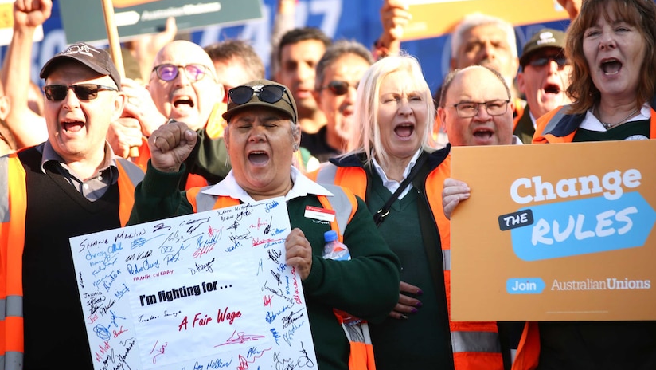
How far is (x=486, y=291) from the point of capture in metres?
7.13

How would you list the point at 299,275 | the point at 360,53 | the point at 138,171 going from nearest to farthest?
the point at 299,275
the point at 138,171
the point at 360,53

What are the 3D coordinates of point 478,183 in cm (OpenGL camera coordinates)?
(65, 1, -728)

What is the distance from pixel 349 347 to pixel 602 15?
6.17ft

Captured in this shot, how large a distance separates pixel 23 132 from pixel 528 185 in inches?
231

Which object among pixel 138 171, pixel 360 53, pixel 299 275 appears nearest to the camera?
pixel 299 275

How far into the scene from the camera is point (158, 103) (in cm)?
1108

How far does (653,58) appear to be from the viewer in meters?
7.47

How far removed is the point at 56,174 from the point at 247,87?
1139 millimetres

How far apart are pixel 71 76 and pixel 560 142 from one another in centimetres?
239

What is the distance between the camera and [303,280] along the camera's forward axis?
22.4 feet

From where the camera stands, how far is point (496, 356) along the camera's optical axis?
7949 mm

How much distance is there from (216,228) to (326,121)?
6.33 metres

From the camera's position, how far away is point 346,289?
270 inches

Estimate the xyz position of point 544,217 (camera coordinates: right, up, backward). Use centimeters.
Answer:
(91, -14, -710)

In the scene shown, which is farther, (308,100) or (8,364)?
(308,100)

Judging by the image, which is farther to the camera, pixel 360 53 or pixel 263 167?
pixel 360 53

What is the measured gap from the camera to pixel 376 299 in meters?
7.00

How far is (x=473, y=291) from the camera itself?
7.15 m

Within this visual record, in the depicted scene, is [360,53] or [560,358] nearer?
[560,358]

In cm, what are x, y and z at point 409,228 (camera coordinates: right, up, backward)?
(39, -21, -816)

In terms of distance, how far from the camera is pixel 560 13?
1369 centimetres

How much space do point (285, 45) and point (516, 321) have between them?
663 centimetres
